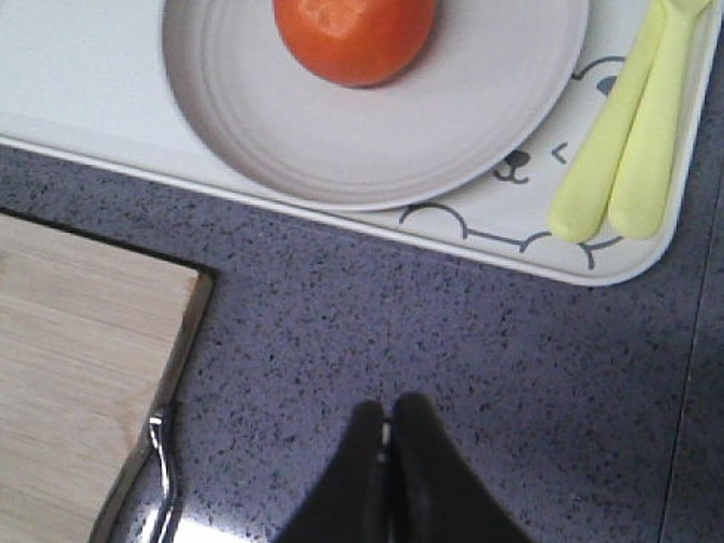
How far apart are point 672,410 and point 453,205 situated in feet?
0.413

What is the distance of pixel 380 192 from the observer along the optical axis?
337 mm

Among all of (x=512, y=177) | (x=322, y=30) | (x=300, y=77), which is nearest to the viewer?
(x=322, y=30)

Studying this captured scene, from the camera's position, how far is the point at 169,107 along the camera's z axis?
371 mm

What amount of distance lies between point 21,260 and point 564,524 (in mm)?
268

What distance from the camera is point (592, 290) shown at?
1.028ft

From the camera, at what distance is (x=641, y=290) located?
0.309 m

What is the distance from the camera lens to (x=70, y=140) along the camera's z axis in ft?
1.234

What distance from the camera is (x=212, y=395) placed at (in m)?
0.333

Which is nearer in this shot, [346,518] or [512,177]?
[346,518]

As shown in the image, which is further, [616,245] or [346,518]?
[616,245]

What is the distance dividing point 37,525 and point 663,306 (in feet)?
0.915

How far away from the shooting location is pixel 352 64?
0.316 meters

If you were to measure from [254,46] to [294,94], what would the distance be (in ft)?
0.119

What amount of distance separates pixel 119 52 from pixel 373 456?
13.68 inches

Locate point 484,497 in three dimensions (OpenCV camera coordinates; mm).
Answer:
(14, 26, 84)

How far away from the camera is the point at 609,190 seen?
312mm

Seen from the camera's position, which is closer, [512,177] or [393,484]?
[393,484]

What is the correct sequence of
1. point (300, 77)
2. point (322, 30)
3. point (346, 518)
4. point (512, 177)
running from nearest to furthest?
point (346, 518) < point (322, 30) < point (512, 177) < point (300, 77)

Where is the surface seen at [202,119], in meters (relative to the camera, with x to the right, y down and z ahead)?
(-0.078, -0.074, 0.359)

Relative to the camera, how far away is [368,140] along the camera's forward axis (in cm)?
34.6

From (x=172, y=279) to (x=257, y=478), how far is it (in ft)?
0.312

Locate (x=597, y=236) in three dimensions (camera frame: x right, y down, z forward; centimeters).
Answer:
(10.2, -1.5, 31.2)
